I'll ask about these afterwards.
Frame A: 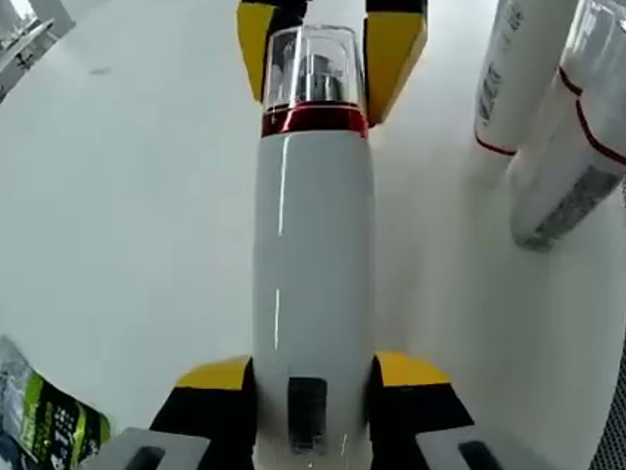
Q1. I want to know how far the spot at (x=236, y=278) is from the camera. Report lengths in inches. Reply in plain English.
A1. It's about 6.2 inches away.

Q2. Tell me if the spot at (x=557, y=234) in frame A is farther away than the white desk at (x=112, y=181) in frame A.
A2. no

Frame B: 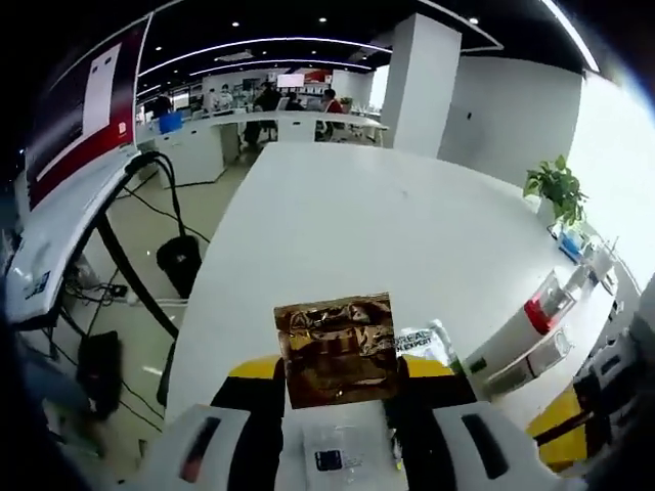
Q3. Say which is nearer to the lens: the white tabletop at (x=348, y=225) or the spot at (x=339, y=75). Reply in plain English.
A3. The white tabletop at (x=348, y=225) is closer.

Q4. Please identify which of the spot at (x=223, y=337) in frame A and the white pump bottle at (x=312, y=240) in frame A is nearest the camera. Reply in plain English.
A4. It's the white pump bottle at (x=312, y=240) in frame A.

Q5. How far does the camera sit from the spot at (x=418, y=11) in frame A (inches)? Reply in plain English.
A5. It's 3.4 inches away.

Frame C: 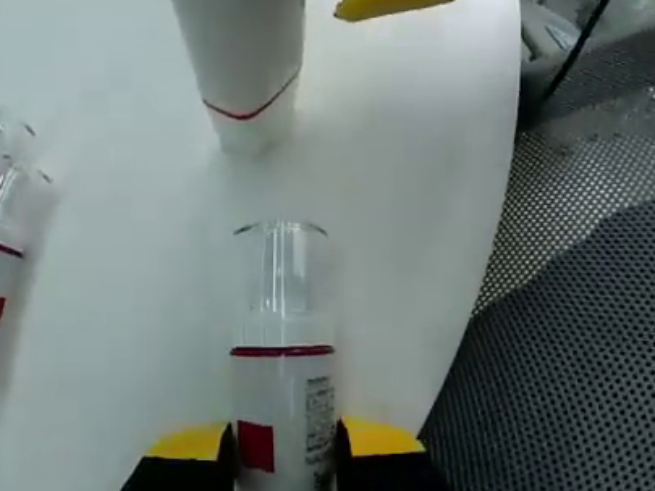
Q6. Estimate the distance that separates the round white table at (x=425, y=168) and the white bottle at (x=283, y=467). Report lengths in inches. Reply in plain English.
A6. About 5.3 inches.

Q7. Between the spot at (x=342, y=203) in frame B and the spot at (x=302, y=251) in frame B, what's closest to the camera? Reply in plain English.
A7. Closer: the spot at (x=302, y=251) in frame B

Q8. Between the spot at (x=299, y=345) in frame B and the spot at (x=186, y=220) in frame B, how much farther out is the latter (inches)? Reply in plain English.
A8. About 58.7 inches further away.

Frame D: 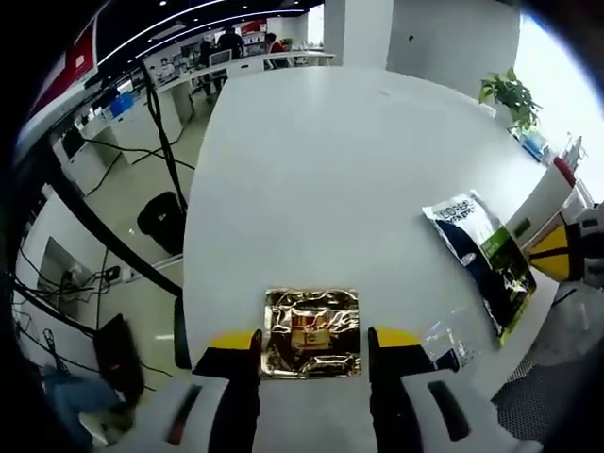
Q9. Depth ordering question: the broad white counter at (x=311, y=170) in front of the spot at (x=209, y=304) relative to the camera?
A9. no

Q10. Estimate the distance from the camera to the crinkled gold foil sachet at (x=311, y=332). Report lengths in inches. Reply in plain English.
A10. The crinkled gold foil sachet at (x=311, y=332) sits about 4.7 inches away.

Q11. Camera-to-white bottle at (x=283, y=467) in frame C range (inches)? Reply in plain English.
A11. Looks like 3.4 inches.

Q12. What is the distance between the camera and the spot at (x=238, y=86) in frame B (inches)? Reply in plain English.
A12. Its depth is about 140.6 inches.

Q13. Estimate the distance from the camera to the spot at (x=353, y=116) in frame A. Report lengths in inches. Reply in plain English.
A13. It's roughly 3.9 inches from the lens.

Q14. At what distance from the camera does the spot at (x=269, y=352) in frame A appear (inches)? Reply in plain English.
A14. Maybe 3.6 inches.

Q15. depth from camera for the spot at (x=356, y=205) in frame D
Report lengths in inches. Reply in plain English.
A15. About 7.0 inches.

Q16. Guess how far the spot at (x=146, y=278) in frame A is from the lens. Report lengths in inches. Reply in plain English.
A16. 6.5 inches or so.

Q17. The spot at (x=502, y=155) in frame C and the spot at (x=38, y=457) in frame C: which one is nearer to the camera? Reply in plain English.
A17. The closer one is the spot at (x=38, y=457) in frame C.

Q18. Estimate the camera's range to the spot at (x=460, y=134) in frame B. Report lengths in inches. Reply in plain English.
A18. I'd say 96.8 inches.

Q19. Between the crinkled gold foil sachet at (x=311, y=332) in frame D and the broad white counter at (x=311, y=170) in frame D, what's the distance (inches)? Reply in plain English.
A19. They're about 6.3 inches apart.

